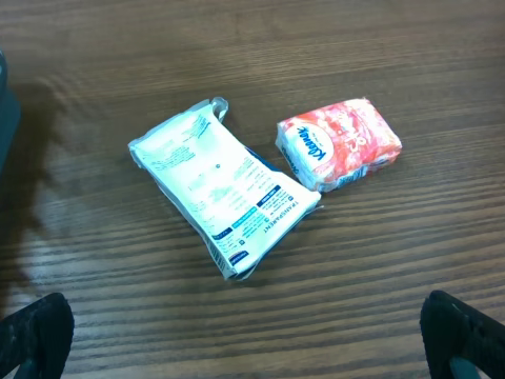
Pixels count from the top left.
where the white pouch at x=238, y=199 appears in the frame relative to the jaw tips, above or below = Above.
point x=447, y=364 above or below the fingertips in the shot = Below.
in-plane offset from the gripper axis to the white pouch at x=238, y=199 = 0.006 metres left, 0.026 metres down.
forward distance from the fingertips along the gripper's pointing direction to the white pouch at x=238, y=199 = 0.118 metres.
